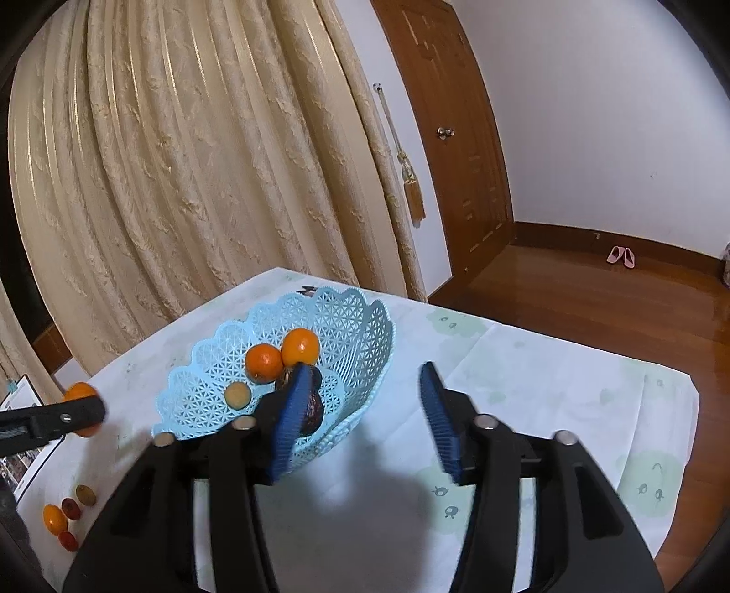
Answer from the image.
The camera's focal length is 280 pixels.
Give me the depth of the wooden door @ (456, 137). 1432 mm
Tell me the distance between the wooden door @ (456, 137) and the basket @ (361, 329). 1655 mm
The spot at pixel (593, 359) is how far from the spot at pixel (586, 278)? 1828 mm
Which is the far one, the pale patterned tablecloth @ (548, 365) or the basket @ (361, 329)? the basket
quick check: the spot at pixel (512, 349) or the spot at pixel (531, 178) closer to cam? the spot at pixel (512, 349)
